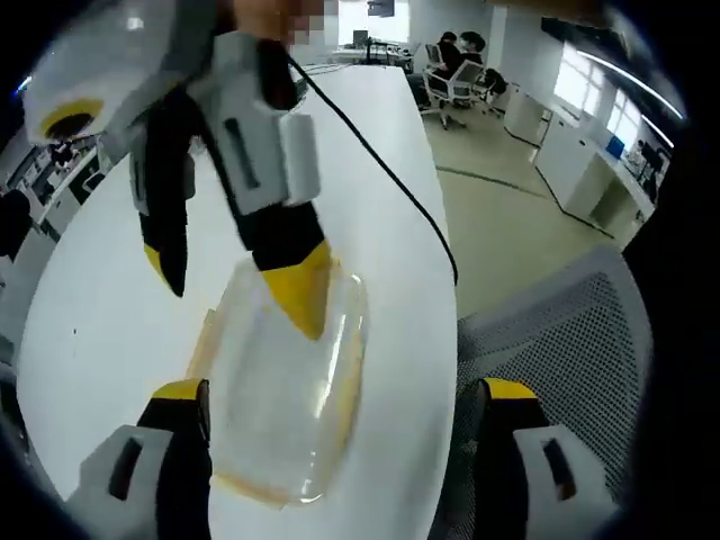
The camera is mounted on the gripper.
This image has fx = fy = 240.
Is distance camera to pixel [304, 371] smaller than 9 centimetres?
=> nope
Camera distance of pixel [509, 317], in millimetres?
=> 179 millimetres
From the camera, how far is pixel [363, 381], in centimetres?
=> 20.0 centimetres
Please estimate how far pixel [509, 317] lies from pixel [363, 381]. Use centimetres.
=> 14.5 centimetres
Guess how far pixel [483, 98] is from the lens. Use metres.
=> 2.734 metres
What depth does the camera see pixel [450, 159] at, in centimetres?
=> 194.3 centimetres
